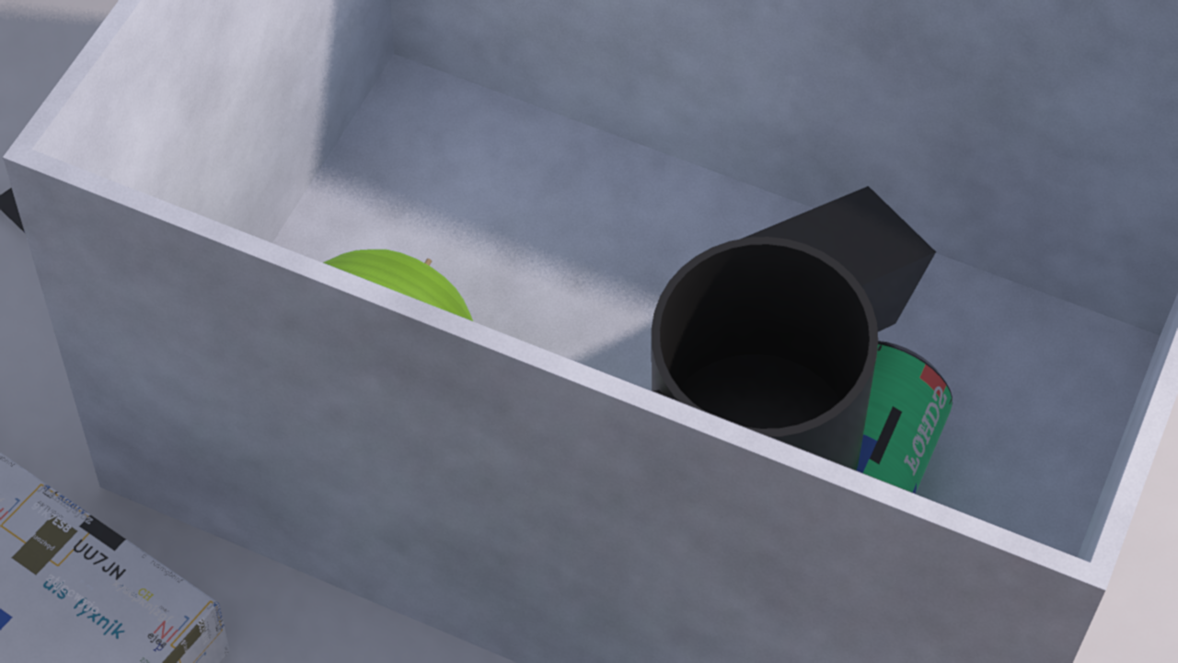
In this picture, how far from the camera is the spot at pixel (28, 91) in centimeters? Round it. Leave out the unit.

108

How far does the spot at pixel (638, 362) sit from the spot at pixel (28, 91) in centimeters? Round it. Leave out the unit.

31

Looking at this photo, what's the depth of the spot at pixel (407, 22) in centimeters? Round it. Leave out the unit.

107

Which of the two, the spot at pixel (687, 482) or the spot at pixel (771, 5), is further from the camera?

spot at pixel (771, 5)

I need the actual distance from the spot at pixel (407, 22) to the spot at pixel (244, 215), not the on-screen one. Give it in centimeters. Round it. Leave out the unit.

14

Depth of the spot at pixel (244, 215) from the viewer in centimeters? Round it. Leave out the unit.

99

Depth of the spot at pixel (255, 185) from the viewer in centimeters? Round it. Leave out the unit.

99

